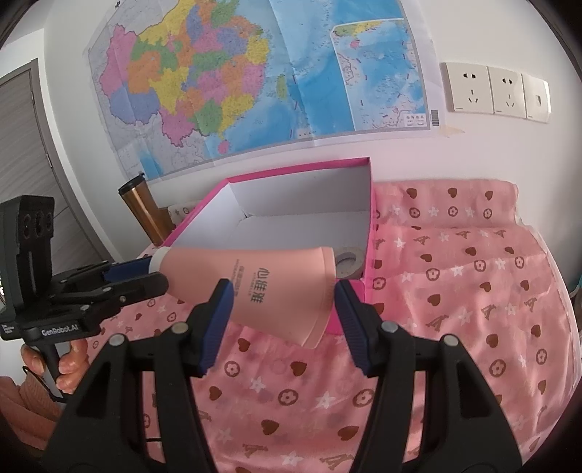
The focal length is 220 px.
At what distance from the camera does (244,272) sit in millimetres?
137

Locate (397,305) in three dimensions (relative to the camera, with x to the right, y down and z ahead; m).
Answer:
(0.136, 0.092, 0.230)

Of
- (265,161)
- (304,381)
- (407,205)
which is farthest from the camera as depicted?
(265,161)

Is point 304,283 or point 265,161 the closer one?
point 304,283

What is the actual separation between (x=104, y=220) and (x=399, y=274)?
1.445 m

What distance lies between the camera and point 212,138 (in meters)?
0.448

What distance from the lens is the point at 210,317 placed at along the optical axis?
0.083 metres

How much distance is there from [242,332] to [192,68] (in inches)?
19.68

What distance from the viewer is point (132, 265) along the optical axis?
180 millimetres

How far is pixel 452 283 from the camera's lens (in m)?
0.219

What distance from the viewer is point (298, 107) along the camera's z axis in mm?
348

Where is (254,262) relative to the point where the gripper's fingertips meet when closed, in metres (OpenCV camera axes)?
(-0.018, -0.015, 0.010)

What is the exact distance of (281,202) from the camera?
443 millimetres

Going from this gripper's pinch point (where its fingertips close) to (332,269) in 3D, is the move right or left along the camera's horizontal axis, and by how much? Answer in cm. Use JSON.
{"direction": "right", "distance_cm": 2.8}

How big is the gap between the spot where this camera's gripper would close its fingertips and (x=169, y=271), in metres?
0.099

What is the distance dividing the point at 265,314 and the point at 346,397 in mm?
143

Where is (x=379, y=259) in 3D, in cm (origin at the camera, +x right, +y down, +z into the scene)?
(14.2, 4.5, 30.2)

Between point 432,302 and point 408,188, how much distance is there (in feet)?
0.654

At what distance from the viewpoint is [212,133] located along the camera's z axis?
0.441m

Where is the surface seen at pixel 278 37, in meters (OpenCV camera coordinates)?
(-0.006, -0.320, 0.274)

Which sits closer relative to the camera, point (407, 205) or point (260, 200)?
point (407, 205)

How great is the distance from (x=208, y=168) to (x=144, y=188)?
0.600ft

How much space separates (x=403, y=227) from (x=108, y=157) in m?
0.989

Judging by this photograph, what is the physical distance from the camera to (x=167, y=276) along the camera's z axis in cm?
16.3

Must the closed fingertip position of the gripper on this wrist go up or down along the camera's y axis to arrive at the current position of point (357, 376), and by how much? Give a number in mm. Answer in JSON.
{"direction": "down", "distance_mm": 113}

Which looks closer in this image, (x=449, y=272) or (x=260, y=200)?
(x=449, y=272)

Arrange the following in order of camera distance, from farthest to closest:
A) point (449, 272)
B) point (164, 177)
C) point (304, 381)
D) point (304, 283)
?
point (164, 177) → point (449, 272) → point (304, 381) → point (304, 283)
